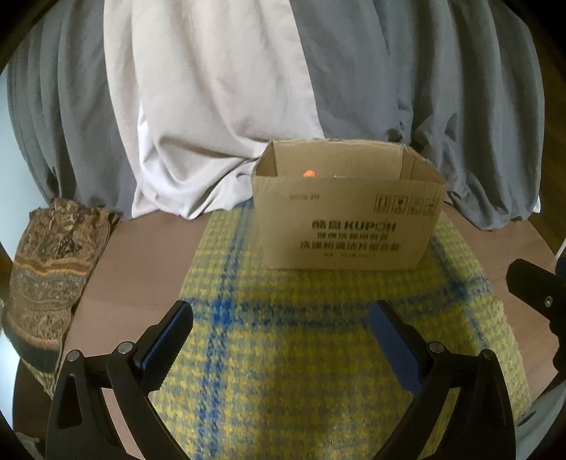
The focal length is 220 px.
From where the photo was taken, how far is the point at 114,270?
369 millimetres

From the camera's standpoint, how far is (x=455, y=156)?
1.224 feet

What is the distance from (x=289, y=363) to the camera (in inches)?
8.58

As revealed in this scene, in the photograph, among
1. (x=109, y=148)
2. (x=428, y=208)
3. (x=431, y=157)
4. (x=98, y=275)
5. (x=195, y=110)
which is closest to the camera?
(x=428, y=208)

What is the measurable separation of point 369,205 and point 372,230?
0.037 m

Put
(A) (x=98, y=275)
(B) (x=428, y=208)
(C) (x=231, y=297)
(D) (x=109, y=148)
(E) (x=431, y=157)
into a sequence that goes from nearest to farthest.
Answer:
(B) (x=428, y=208), (C) (x=231, y=297), (A) (x=98, y=275), (E) (x=431, y=157), (D) (x=109, y=148)

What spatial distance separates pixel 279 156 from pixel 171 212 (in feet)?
0.966

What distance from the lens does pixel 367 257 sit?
279 millimetres

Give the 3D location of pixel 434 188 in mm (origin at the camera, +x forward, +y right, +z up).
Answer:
(191, 172, 58)

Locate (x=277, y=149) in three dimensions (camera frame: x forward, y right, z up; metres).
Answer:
(0.339, -0.003, 0.151)

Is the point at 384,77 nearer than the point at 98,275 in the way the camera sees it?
Yes

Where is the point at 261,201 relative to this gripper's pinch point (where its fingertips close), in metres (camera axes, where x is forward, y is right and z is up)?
(0.113, -0.020, 0.079)

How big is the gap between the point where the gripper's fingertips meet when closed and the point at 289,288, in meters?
0.171

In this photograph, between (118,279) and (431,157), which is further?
(431,157)

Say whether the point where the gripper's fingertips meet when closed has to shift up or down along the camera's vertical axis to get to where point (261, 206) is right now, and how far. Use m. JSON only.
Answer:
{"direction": "up", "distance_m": 0.074}

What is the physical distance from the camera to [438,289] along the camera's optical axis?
0.255 m

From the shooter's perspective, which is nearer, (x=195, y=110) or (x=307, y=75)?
(x=195, y=110)

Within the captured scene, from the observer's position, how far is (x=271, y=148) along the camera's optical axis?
330 mm

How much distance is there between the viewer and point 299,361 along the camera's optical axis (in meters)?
0.219

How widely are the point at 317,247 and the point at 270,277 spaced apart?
0.086 m

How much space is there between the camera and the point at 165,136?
1.088 ft

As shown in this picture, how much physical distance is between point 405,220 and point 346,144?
0.537 ft

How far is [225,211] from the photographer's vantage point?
46.6 centimetres

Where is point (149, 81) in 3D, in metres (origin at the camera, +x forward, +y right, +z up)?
(0.256, -0.230, 0.283)

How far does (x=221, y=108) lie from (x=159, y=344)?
1.552 ft

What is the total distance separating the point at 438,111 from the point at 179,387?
24.57 inches

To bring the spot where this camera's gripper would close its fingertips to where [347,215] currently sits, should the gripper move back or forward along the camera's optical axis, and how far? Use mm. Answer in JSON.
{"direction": "forward", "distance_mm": 107}
